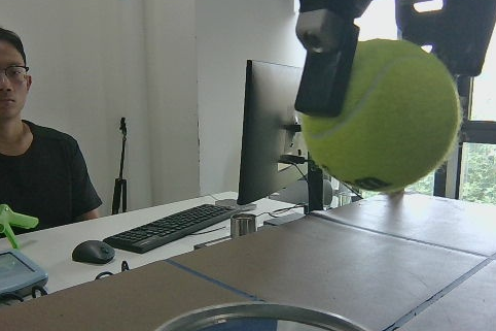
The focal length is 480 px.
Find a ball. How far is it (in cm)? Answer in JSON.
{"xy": [393, 131], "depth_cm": 20.7}
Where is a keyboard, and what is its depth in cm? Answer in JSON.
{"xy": [148, 236], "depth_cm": 124.0}
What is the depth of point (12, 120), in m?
1.374
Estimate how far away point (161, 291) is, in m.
0.695
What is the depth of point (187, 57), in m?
2.428
